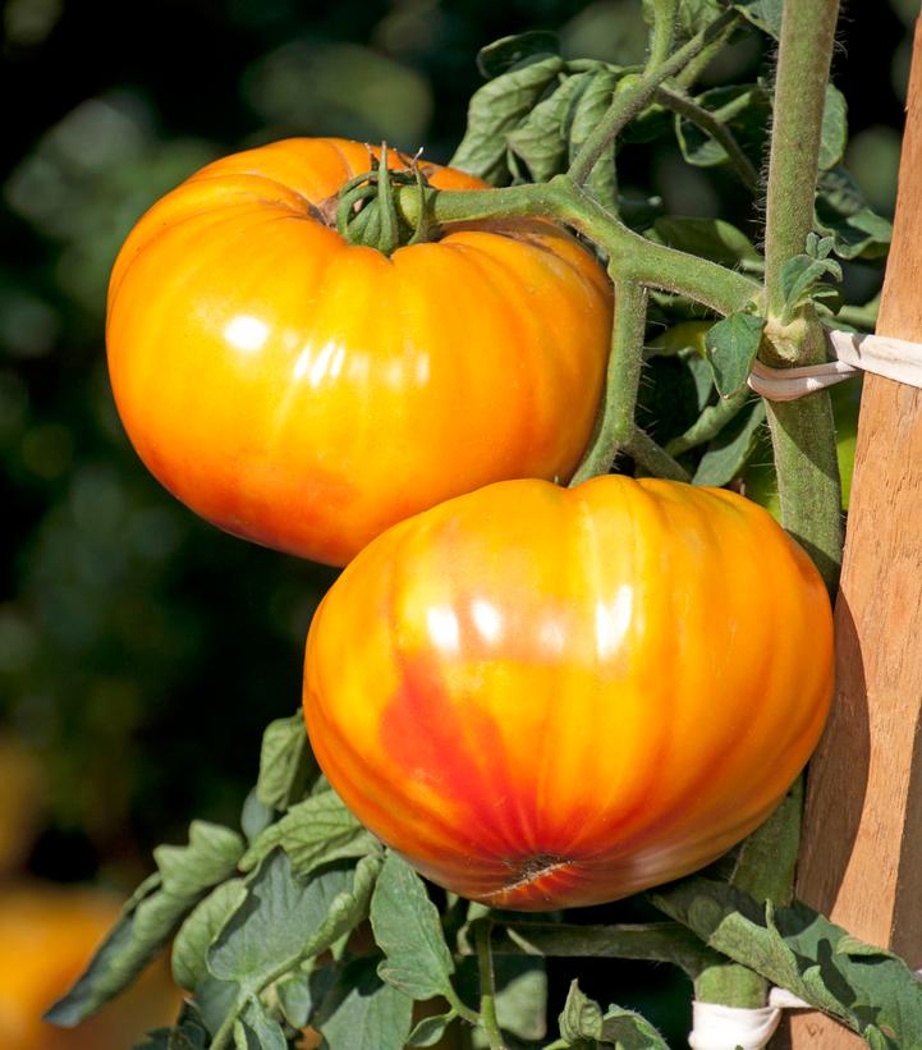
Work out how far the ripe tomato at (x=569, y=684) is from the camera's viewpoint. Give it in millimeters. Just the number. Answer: 410
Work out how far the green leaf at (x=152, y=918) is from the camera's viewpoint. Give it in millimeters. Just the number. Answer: 526
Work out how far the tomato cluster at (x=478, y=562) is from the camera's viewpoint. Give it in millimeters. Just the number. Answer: 416
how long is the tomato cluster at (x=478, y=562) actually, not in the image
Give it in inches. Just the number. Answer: 6.3
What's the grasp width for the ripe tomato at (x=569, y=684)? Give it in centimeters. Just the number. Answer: 9.7
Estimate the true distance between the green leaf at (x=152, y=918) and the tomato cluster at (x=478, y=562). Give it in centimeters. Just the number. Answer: 15.7
